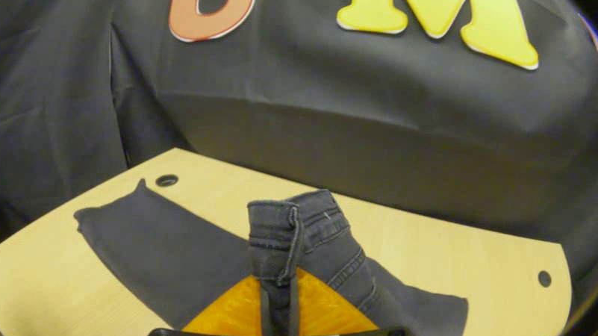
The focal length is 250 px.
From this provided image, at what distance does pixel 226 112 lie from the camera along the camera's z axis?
57.0 cm

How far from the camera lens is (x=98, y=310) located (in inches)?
7.82

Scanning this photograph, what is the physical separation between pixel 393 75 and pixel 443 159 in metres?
0.218

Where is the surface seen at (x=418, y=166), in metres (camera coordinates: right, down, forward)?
(0.254, -0.006, 0.464)

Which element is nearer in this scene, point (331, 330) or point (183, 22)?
point (331, 330)

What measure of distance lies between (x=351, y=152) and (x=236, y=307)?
0.448m

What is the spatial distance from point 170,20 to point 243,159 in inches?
20.81

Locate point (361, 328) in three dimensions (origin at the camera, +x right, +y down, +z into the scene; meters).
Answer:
(0.027, 0.073, 0.074)

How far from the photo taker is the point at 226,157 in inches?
25.43

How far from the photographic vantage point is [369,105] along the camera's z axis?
1.419 feet

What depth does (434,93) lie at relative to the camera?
1.225 feet

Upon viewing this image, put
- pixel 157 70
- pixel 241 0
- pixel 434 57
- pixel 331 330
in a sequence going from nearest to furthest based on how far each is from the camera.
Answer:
pixel 331 330
pixel 434 57
pixel 241 0
pixel 157 70

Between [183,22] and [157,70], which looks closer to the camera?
[183,22]

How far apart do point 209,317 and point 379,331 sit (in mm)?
69

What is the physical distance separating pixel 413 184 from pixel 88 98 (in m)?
1.068

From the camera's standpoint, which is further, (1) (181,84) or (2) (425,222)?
(1) (181,84)

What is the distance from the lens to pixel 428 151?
0.439 meters

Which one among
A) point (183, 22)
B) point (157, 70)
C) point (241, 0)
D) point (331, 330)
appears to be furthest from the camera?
point (157, 70)

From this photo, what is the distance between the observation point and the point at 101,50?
0.552 metres

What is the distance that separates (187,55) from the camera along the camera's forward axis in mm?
540

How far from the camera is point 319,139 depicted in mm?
510

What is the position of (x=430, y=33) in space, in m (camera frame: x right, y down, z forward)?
(0.244, -0.274, 0.320)

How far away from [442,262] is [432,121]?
31.9 centimetres
